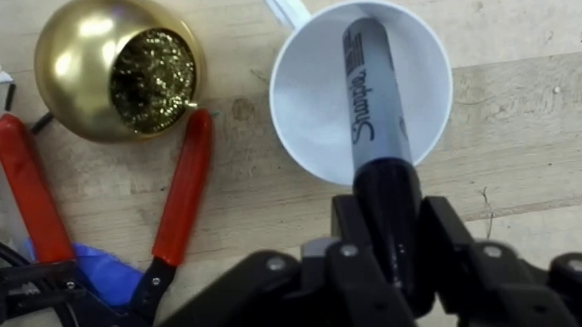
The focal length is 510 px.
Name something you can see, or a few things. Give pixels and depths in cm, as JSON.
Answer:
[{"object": "black cap", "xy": [387, 194], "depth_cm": 16.1}, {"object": "marker", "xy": [378, 121], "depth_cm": 18.1}]

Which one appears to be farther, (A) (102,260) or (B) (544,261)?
(B) (544,261)

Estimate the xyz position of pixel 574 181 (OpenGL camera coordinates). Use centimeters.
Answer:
(17.2, -1.1, -30.7)

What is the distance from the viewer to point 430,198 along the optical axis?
0.529 ft

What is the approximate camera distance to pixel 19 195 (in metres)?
0.265

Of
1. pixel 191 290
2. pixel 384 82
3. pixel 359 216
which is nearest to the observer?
pixel 359 216

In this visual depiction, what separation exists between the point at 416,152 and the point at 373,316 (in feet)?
0.417

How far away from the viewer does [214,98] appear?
0.276 meters

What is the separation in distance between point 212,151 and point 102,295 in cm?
10.5

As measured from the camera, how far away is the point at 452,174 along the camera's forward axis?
29.9 centimetres

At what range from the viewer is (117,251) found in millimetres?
291

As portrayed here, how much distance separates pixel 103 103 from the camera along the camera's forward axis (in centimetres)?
20.6

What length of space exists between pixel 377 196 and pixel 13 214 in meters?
0.215

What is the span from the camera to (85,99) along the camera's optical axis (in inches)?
8.10

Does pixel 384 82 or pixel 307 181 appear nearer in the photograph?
pixel 384 82

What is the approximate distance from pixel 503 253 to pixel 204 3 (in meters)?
0.199

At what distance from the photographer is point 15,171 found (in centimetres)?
26.3

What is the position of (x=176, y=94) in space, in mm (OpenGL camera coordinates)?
(-51, 31, -229)
